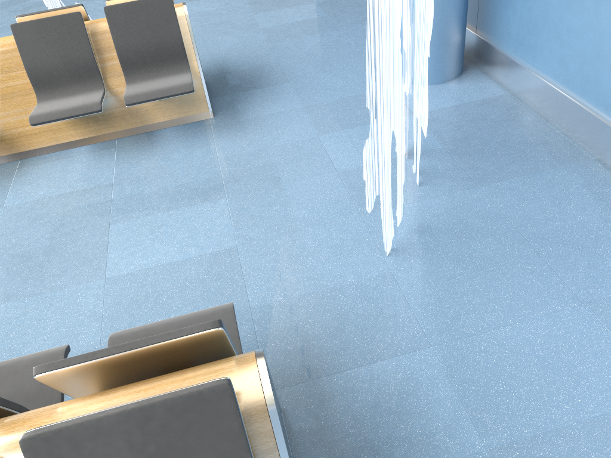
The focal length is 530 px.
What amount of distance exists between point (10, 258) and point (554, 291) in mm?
2997

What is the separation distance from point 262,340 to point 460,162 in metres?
1.77

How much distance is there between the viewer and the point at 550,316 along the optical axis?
237 cm

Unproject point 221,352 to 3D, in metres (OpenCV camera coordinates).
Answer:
(-0.25, 0.36, 1.56)

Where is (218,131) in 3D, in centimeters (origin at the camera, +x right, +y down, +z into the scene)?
(-66, -75, 404)

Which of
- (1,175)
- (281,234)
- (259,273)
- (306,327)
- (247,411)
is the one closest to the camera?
(247,411)

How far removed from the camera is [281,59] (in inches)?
196

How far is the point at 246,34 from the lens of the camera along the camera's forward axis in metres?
5.60

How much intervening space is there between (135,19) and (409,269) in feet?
8.93

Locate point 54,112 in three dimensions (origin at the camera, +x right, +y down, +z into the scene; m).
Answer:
(-1.74, -0.81, 3.67)

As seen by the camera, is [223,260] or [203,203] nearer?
[223,260]

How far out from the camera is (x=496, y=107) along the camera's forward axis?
12.6ft

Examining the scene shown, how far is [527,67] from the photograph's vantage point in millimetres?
3738

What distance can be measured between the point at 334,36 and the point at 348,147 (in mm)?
2121

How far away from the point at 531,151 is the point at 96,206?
2.82m

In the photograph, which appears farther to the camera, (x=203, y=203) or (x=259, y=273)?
(x=203, y=203)

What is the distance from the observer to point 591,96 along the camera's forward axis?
10.5 feet

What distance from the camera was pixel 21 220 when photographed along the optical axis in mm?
3433

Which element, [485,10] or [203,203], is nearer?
[203,203]

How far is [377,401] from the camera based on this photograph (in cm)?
215

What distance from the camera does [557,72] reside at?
3.45 meters

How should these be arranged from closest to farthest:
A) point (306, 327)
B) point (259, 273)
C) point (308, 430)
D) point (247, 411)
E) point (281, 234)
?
1. point (247, 411)
2. point (308, 430)
3. point (306, 327)
4. point (259, 273)
5. point (281, 234)

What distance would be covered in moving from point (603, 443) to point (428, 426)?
618 mm
